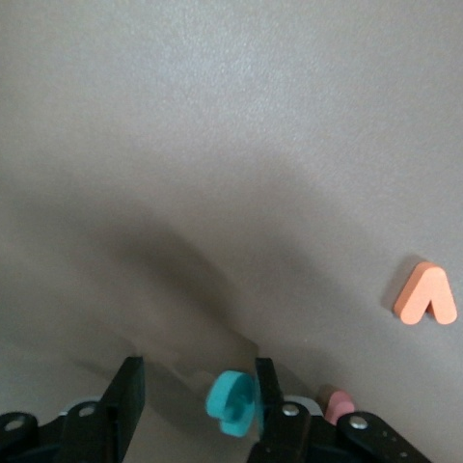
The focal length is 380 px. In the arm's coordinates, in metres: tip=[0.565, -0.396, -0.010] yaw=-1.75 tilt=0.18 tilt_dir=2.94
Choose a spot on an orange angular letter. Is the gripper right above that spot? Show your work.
Orange angular letter: at (426, 289)
Going straight down, the gripper lands at: (197, 377)
Gap right in the picture ≈ 0.091 m
Gap up in the picture ≈ 0.043 m
Picture right, in the arm's axes = (cos(yaw), sin(yaw)) = (cos(-1.75), sin(-1.75)) = (-0.178, -0.984)
Picture up, in the arm's axes = (-sin(yaw), cos(yaw)) = (0.984, -0.178)
Move = gap right · picture right + gap up · picture up = 0.091 · (-0.178, -0.984) + 0.043 · (0.984, -0.178) = (0.026, -0.097) m
Target = tip + move = (0.565, -0.396) + (0.026, -0.097) = (0.591, -0.493) m
Length of the move = √(0.026² + (-0.097)²) = 0.100 m
Lined up (within 0.02 m)? 0.100 ≥ 0.02, so no
